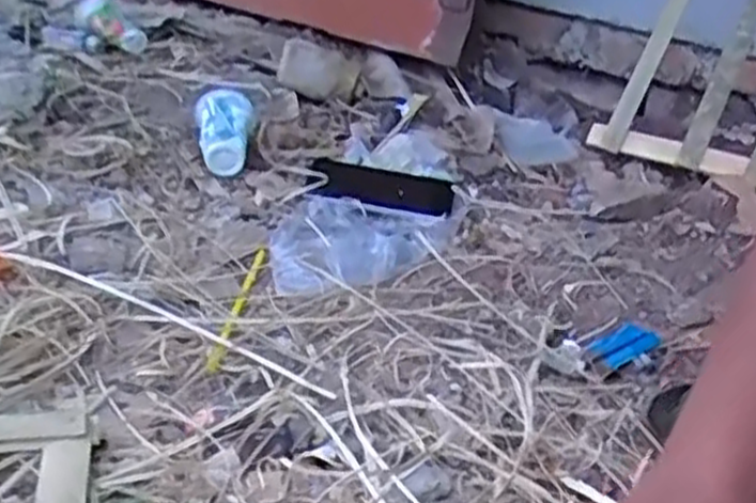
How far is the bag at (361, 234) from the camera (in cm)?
89.8
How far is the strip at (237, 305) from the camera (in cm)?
74.4
